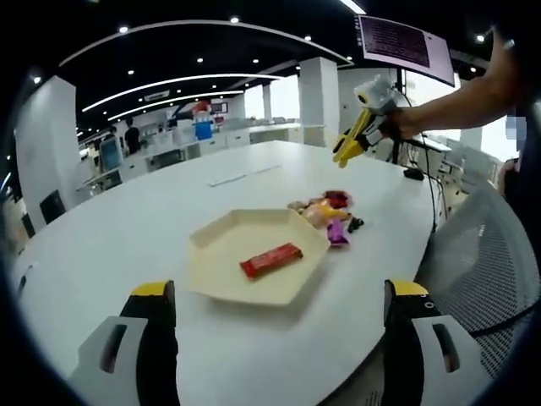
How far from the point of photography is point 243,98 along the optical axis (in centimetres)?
598.8

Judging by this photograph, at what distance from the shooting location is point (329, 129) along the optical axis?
165.35 inches

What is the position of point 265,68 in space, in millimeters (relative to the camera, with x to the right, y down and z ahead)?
(-423, -4435, 4502)

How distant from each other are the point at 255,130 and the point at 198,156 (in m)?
1.12

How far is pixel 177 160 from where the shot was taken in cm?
292.2

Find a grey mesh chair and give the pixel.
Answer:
(486, 279)

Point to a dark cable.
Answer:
(414, 175)

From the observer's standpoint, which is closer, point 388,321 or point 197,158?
point 388,321

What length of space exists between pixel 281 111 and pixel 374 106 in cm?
598.6

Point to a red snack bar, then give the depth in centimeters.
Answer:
(270, 260), 24.2 centimeters

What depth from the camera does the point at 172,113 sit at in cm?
533.1

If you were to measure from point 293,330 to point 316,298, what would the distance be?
0.05 metres

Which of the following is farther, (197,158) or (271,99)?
(271,99)

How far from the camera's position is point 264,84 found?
18.016 feet

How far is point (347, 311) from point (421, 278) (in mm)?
138

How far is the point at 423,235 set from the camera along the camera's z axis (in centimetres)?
27.6

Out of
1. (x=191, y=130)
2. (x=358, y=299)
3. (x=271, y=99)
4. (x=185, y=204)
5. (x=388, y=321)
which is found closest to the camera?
(x=388, y=321)

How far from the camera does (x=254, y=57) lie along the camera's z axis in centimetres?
358.0

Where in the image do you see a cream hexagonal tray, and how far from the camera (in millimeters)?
(221, 254), 274 millimeters

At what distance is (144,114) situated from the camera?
15.890 ft

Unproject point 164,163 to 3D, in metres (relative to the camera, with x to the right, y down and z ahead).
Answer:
(-2.088, -0.777, 2.745)
